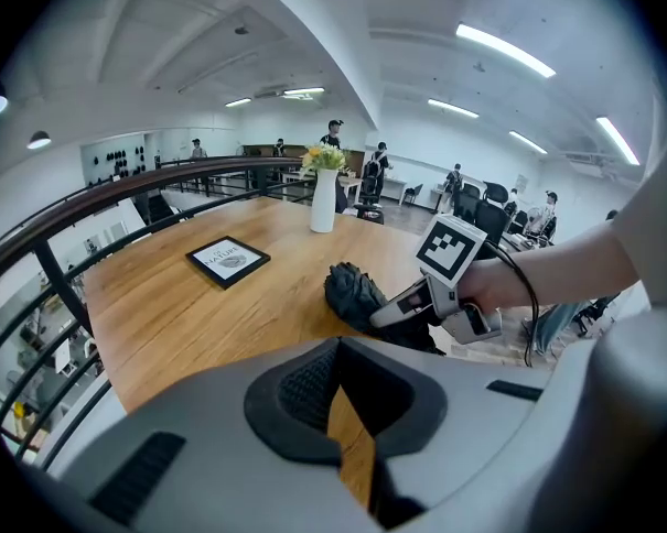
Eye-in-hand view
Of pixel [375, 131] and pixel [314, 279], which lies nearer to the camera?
Pixel [314, 279].
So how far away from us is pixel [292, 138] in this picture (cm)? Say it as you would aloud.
Four hundred eighty-seven centimetres.
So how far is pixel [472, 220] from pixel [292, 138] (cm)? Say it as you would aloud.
Five hundred ninety-five centimetres.
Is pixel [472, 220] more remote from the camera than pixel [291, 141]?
No.
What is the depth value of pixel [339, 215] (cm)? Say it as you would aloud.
Eighty-eight centimetres.
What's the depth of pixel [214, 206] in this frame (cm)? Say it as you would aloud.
Eighty-two centimetres.
